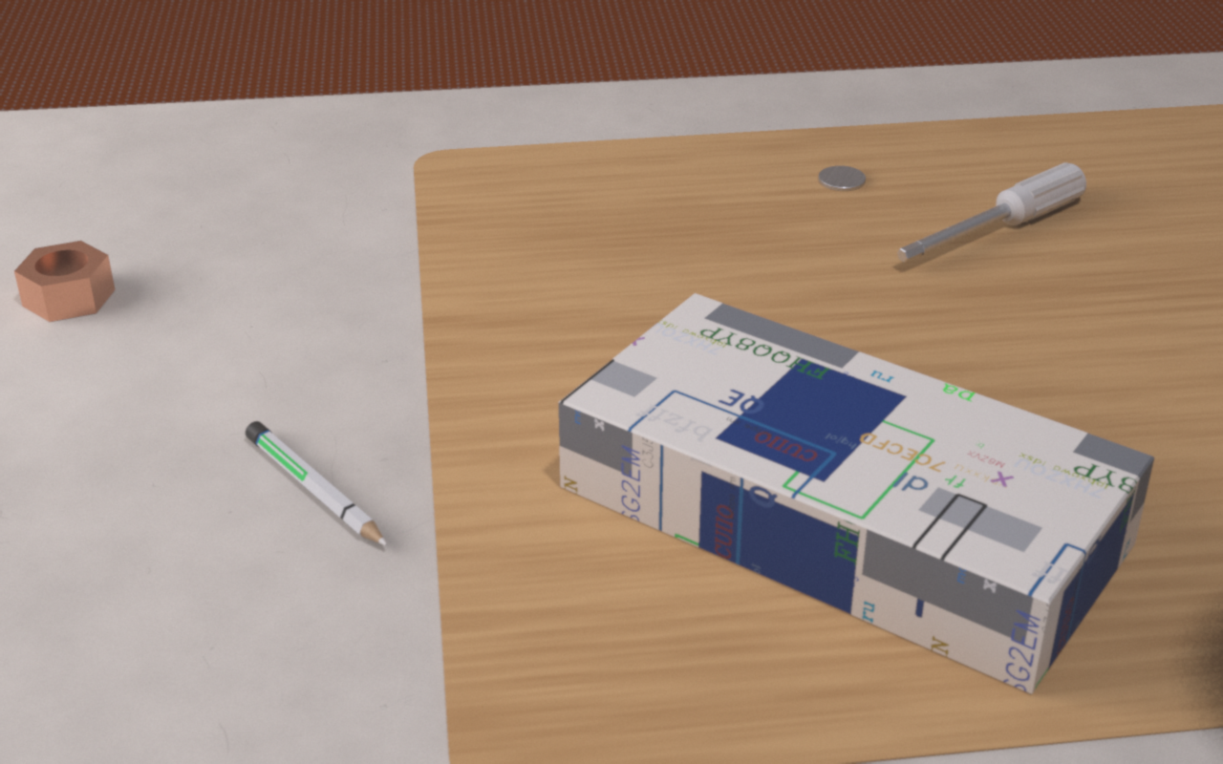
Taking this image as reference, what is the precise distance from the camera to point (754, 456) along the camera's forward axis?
0.54 m

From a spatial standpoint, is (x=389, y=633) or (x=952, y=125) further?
(x=952, y=125)

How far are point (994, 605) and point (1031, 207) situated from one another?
28.2cm

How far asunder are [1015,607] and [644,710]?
0.11 meters

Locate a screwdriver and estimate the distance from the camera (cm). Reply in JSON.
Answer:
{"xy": [1011, 207], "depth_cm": 72.6}

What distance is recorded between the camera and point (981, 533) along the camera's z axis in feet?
1.66

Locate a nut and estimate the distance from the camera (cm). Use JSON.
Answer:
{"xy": [65, 281], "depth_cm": 66.8}

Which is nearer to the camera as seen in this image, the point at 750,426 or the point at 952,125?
the point at 750,426

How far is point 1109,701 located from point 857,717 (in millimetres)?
76

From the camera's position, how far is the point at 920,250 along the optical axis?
699 mm

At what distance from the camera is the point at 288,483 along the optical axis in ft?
1.93

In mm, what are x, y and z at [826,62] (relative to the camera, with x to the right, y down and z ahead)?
(319, -476, 2504)

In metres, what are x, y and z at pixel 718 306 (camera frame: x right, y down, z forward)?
(0.039, -0.028, 0.611)

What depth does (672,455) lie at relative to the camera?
21.37 inches

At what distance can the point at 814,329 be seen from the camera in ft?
2.19

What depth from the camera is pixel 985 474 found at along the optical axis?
0.53 metres

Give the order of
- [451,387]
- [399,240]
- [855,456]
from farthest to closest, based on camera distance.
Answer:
[399,240], [451,387], [855,456]

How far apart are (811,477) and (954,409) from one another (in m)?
0.06

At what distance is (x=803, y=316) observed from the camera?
67.5cm
